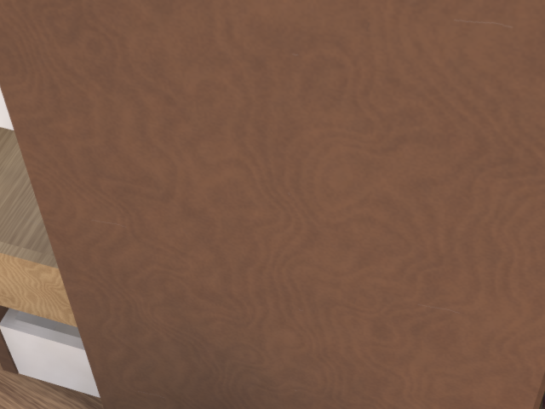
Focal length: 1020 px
* **camera depth of point (59, 54):** 45 cm
* **point (286, 154)/point (470, 34) closer to camera:** Point (470, 34)
* **estimated depth of point (35, 2):** 43 cm
